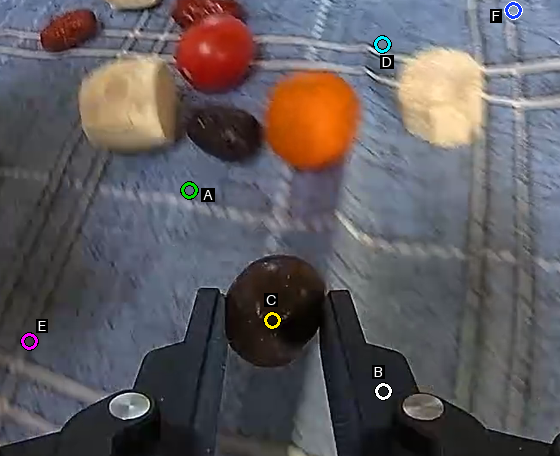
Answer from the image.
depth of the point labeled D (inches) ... 8.1
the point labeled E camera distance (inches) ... 6.1
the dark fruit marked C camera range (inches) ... 4.6
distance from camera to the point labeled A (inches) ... 7.1
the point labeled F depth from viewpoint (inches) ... 8.2
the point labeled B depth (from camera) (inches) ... 3.5
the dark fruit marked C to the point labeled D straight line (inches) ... 5.5
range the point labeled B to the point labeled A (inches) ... 4.4
